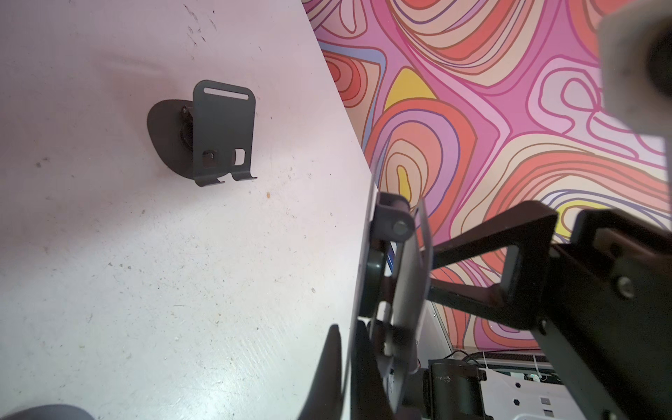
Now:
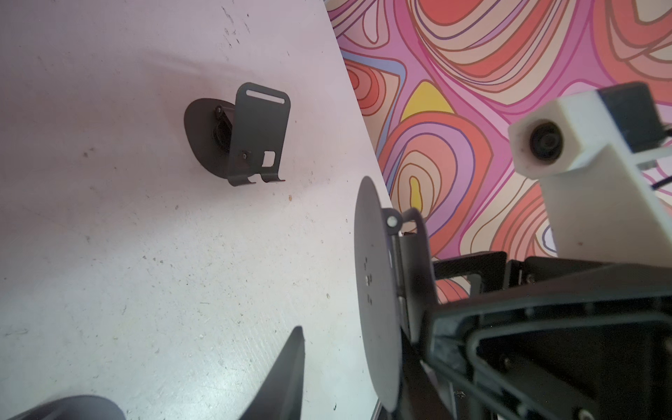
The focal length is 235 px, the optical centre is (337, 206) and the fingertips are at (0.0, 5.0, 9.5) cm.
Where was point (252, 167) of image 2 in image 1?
[220, 166]
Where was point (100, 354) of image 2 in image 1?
[66, 363]
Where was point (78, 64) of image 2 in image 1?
[27, 72]
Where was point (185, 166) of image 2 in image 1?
[151, 170]
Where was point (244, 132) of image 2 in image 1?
[207, 131]
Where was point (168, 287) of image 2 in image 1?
[137, 292]
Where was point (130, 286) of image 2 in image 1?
[96, 294]
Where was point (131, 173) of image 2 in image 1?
[91, 180]
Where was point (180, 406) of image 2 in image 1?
[157, 408]
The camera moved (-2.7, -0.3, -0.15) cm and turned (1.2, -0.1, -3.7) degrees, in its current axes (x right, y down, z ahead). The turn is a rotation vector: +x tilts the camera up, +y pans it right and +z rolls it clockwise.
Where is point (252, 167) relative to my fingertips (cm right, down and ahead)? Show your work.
Match in image 1: (220, 166)
Lens distortion: small
With the camera's turn undone = (220, 166) rotated by (-1.2, 0.1, 3.7) degrees = (224, 164)
Disparity in x = 224 − 252 = -28 px
Pixels from centre = 224 − 337 = -113 px
Depth = (focal length × move right − pixels from centre × move ahead) ÷ disparity = (235 × (-2.7) − (-113) × (-0.15)) ÷ (-28) = (-634.5 − 16.95) ÷ (-28) = -651.45 ÷ (-28) = 23.3 cm
Right of the camera ≈ -8.4 cm
Down from the camera ≈ -3.6 cm
Offset = (right, down, depth) − fingertips = (-8.4, -3.6, 23.3) − (0.0, 5.0, 9.5) = (-8.4, -8.6, 13.8) cm
Would the fingertips close on that exact spot? no
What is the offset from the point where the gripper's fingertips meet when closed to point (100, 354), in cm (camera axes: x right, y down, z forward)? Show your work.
Match in image 1: (66, 363)
Lens distortion: small
With the camera's turn undone = (66, 363) rotated by (-1.2, 0.1, 3.7) degrees = (53, 352)
Disparity in x = 53 − 100 = -47 px
Pixels from centre = 53 − 337 = -284 px
Depth = (focal length × move right − pixels from centre × move ahead) ÷ disparity = (235 × (-2.7) − (-284) × (-0.15)) ÷ (-47) = (-634.5 − 42.6) ÷ (-47) = -677.1 ÷ (-47) = 14.4 cm
Right of the camera ≈ -14.6 cm
Down from the camera ≈ 8.5 cm
Offset = (right, down, depth) − fingertips = (-14.6, 8.5, 14.4) − (0.0, 5.0, 9.5) = (-14.6, 3.5, 4.9) cm
Would the fingertips close on that exact spot? no
